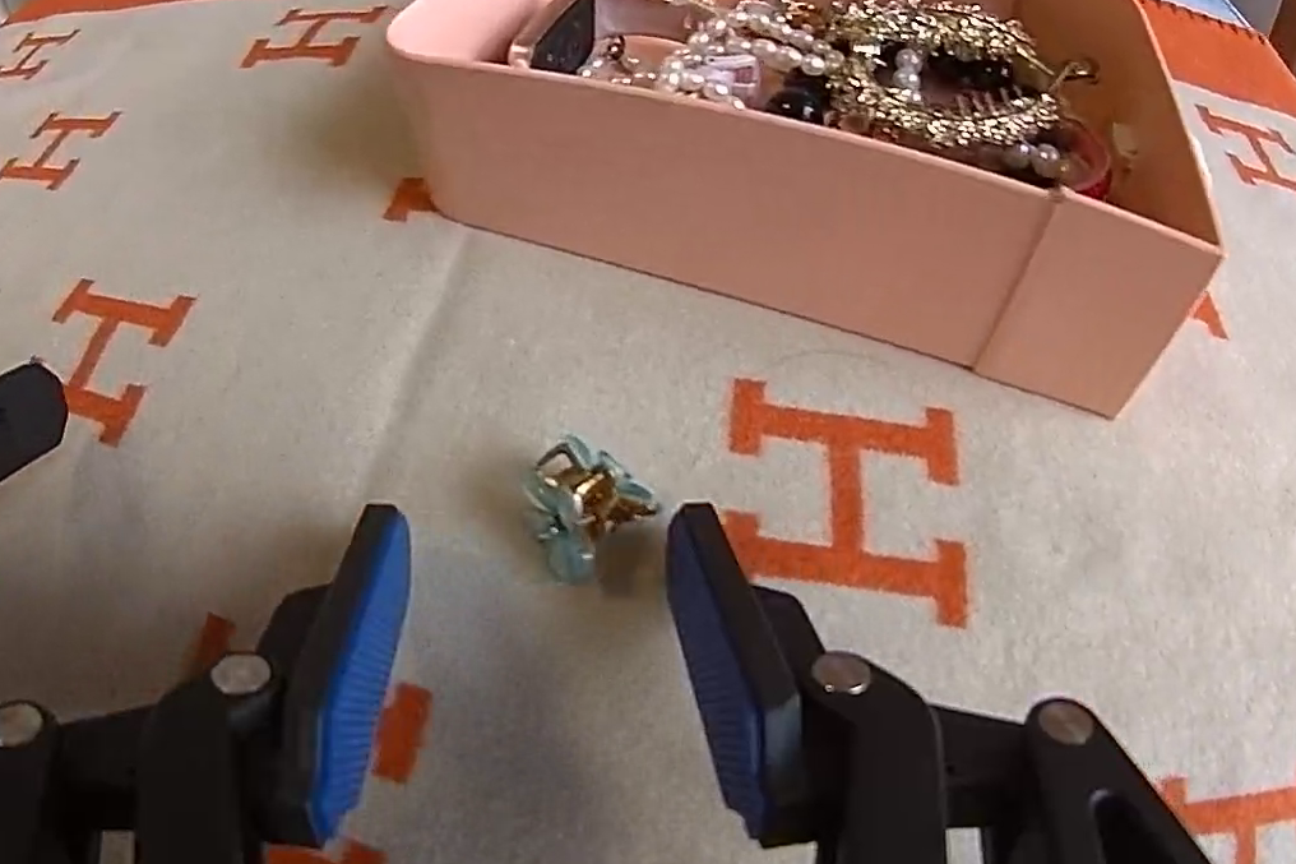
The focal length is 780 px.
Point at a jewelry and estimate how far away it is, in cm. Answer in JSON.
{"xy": [581, 493], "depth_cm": 12.1}
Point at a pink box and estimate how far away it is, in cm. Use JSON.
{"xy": [1047, 291], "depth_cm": 12.0}
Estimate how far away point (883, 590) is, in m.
0.12
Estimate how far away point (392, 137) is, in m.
0.21
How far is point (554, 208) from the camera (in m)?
0.17
